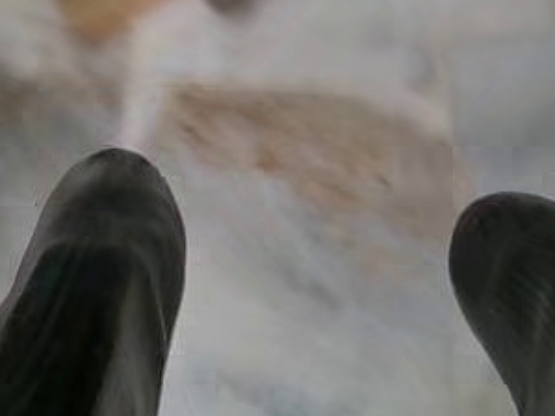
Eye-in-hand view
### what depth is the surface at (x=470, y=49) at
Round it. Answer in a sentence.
The surface at (x=470, y=49) lies at roughly 76 cm from the camera.

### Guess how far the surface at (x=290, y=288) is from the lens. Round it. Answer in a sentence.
The depth of the surface at (x=290, y=288) is 71 cm.

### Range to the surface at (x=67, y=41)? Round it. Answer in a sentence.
The surface at (x=67, y=41) sits 76 cm from the camera.

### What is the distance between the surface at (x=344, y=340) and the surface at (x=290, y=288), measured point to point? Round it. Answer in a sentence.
The straight-line distance between the surface at (x=344, y=340) and the surface at (x=290, y=288) is 7 cm.

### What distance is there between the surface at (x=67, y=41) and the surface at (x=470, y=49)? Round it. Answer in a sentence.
The real-world distance between the surface at (x=67, y=41) and the surface at (x=470, y=49) is approximately 41 cm.

